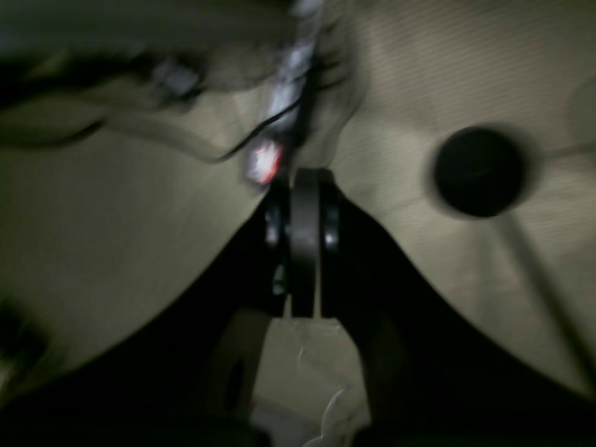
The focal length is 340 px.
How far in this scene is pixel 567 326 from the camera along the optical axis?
0.34 m

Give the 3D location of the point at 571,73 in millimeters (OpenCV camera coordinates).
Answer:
(225, -124, 270)

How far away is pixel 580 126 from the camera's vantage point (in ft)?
0.92

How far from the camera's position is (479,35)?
10.86 inches

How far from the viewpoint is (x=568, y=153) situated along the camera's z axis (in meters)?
0.29

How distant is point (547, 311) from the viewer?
13.47 inches

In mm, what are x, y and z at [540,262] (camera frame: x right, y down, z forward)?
(240, 39, 327)

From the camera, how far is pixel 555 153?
293mm

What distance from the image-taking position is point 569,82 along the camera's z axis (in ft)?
0.89

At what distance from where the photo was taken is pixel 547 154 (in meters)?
0.29

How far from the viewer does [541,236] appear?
31.9 cm

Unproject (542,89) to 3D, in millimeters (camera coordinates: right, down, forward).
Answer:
(207, -113, 279)
